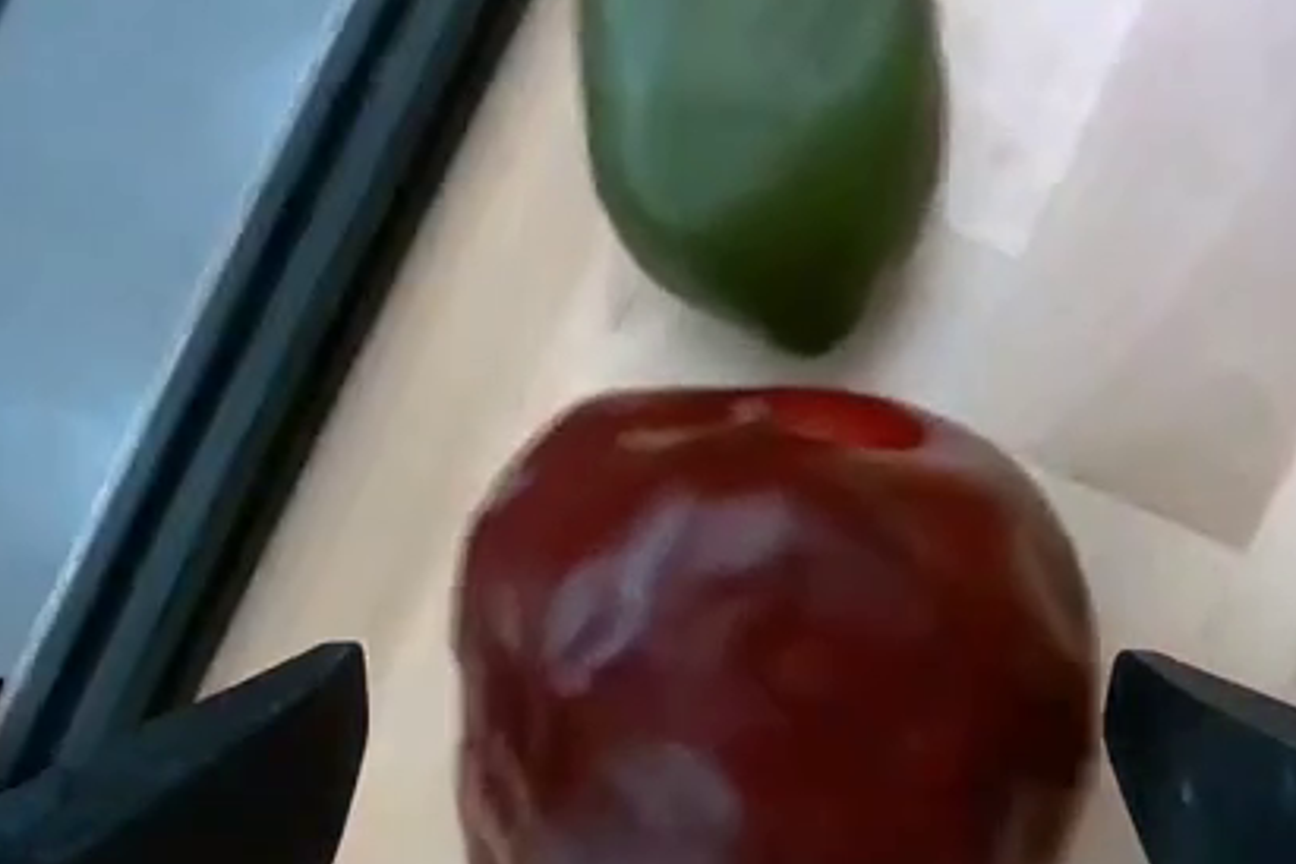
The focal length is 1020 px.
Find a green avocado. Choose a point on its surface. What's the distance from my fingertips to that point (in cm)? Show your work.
Where the fingertips would meet: at (750, 688), depth ≈ 11.0 cm
Green avocado: at (767, 105), depth ≈ 12.5 cm
Forward = object depth − fingertip depth = 12.5 − 11.0 = 1.5 cm
Right of the fingertips ≈ 0.4 cm
Down from the fingertips ≈ -6.9 cm
Distance = √(forward² + right² + down²) = √(1.5² + 0.4² + (-6.9)²) = 7.1 cm
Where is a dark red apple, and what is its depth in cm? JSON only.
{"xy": [758, 704], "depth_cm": 8.7}
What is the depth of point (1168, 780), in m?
0.095
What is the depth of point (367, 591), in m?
0.180
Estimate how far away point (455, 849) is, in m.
0.172
